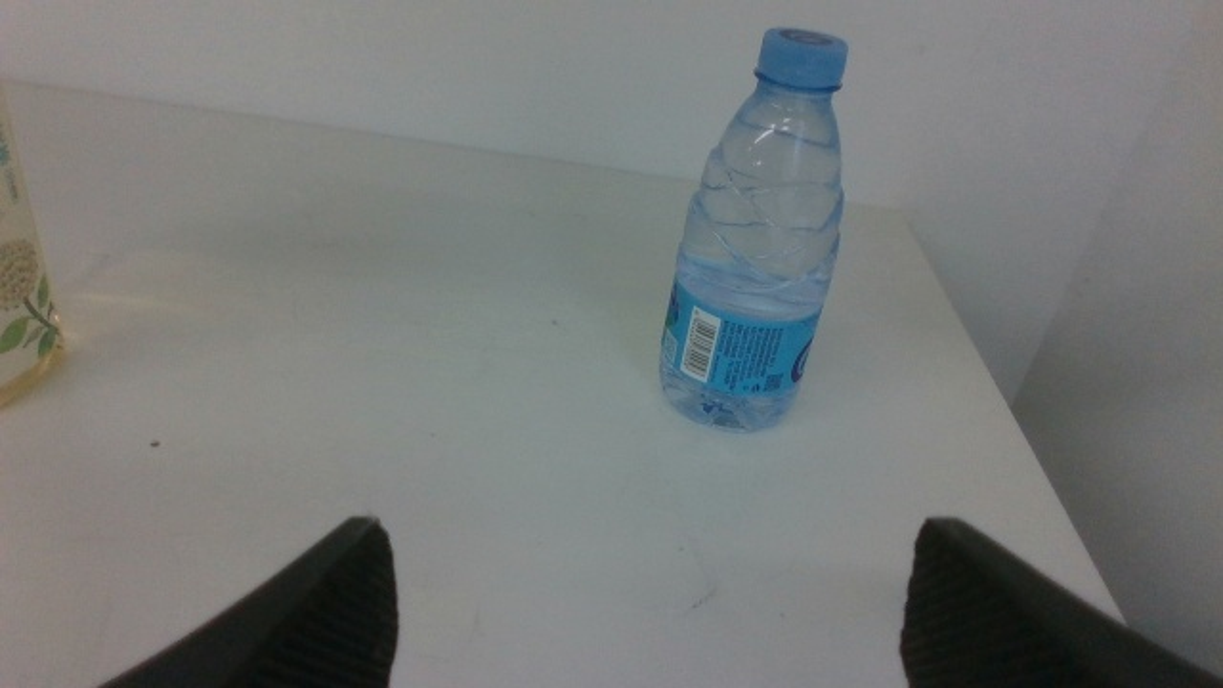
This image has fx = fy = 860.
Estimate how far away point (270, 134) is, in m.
0.595
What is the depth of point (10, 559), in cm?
28.2
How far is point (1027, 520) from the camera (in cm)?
36.5
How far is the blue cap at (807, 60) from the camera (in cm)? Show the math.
Real span: about 3.0 cm
Edges: (760, 51), (843, 67)
Span in the image = sqrt((843 - 760)^2 + (67 - 51)^2) = 85 px
Distance = focal length * real span / span in the image = 860 * 3.0 / 85 = 30.4 cm
